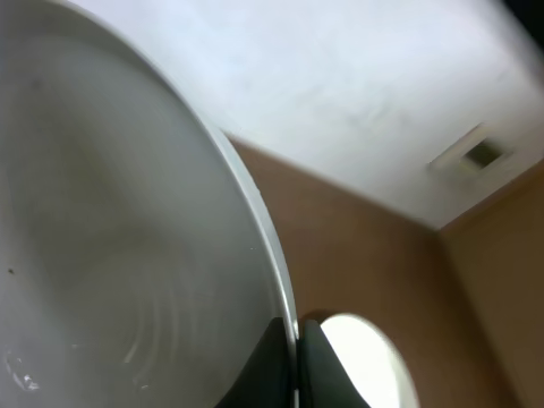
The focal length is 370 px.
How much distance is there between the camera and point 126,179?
0.366ft

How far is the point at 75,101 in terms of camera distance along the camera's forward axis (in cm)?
11.0

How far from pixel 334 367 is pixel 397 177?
741mm

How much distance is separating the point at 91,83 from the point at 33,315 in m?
0.091

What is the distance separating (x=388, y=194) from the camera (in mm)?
800

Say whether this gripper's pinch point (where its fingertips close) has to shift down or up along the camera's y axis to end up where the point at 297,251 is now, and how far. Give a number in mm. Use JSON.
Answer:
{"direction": "down", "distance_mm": 36}

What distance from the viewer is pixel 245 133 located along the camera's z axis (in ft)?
2.065

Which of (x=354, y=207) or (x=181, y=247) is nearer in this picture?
(x=181, y=247)

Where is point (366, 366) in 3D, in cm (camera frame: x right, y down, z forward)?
(12.8, 21.9, 48.7)

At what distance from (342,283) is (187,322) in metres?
0.484

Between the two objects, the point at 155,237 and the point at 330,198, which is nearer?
the point at 155,237

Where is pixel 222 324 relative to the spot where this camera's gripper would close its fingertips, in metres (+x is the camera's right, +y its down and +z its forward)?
(-0.020, 0.001, 0.015)

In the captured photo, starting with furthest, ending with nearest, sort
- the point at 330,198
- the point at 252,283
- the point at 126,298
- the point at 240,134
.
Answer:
the point at 330,198, the point at 240,134, the point at 126,298, the point at 252,283

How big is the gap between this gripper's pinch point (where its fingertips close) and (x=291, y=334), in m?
0.011

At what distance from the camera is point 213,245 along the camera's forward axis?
4.10 inches

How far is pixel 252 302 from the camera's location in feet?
0.340

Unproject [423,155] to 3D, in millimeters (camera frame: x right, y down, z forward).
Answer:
(303, -96, 717)

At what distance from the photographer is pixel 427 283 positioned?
0.734 metres

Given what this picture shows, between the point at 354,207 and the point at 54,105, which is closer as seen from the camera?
the point at 54,105

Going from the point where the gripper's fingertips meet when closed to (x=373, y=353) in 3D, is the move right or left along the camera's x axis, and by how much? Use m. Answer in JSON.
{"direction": "right", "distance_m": 0.137}

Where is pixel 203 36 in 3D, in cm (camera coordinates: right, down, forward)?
(-9.1, -22.4, 49.5)

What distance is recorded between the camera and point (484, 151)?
2.325ft

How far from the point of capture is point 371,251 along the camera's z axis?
67.9cm

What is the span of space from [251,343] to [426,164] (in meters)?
0.720

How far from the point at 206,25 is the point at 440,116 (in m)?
0.426

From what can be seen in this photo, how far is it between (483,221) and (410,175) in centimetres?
23.6

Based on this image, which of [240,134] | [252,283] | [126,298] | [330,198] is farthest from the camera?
[330,198]
